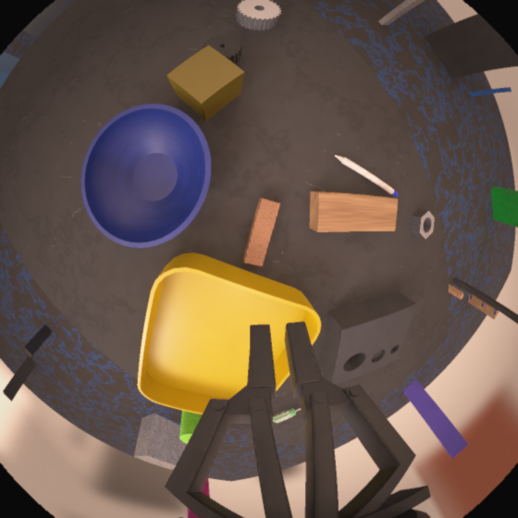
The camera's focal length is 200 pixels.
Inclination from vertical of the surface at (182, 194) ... 49°
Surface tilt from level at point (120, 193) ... 40°
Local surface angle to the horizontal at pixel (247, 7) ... 0°
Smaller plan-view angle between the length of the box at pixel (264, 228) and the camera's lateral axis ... 74°
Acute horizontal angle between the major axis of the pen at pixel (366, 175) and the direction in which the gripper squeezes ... 21°
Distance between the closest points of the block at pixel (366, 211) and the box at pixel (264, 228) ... 37 millimetres
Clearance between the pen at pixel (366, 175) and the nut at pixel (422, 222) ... 50 millimetres
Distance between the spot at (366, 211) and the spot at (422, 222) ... 119 millimetres
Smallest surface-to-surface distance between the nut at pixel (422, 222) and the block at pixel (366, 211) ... 62 millimetres
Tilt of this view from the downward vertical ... 21°
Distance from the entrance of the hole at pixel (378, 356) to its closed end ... 8 millimetres
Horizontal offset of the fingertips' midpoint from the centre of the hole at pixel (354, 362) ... 221 millimetres
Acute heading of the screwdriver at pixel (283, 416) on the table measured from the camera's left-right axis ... 33°
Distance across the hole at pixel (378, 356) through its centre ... 29 millimetres
